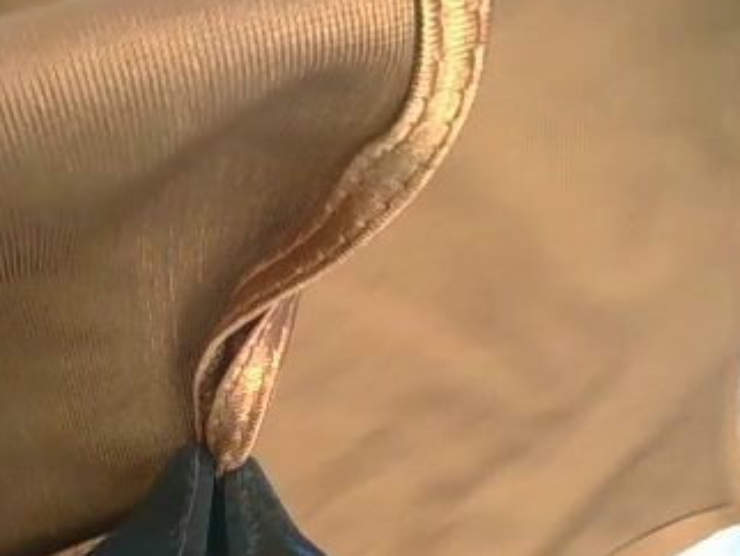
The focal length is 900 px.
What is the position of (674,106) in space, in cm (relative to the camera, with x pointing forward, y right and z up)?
(24.8, 7.6, 4.3)

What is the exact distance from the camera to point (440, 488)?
0.25 meters

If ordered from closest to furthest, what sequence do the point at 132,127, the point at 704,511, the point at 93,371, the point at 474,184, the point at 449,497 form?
the point at 132,127, the point at 93,371, the point at 474,184, the point at 449,497, the point at 704,511

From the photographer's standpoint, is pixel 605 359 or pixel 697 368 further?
pixel 697 368

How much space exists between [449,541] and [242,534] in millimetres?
165

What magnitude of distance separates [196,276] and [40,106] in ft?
0.12

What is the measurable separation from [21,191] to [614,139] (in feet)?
0.53

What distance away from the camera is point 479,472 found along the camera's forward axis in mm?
253

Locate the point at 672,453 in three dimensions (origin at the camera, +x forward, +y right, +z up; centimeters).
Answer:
(29.6, 9.4, -5.6)

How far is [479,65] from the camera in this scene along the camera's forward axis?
0.13 meters

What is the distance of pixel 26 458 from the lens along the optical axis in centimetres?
15.1

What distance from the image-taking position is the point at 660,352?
27.7 cm

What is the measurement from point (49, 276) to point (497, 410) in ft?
0.48

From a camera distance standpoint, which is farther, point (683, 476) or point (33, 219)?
point (683, 476)

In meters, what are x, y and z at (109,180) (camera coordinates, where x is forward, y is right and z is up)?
(0.124, -0.037, 0.014)

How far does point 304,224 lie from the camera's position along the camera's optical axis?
5.40 inches

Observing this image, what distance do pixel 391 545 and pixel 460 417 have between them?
4.0 centimetres

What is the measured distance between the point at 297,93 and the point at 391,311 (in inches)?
3.91

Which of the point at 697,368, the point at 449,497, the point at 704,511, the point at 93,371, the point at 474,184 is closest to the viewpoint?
the point at 93,371

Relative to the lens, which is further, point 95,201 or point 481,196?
point 481,196

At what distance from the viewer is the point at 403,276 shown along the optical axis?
218mm

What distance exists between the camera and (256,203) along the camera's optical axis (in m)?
0.14

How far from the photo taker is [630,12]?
0.23 meters
